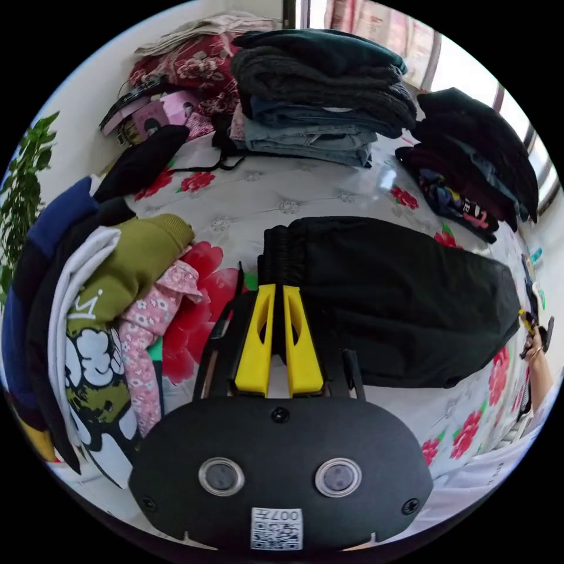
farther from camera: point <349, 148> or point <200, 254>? point <349, 148>
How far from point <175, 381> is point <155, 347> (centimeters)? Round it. 5 centimetres
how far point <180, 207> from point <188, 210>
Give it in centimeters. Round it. 3 centimetres
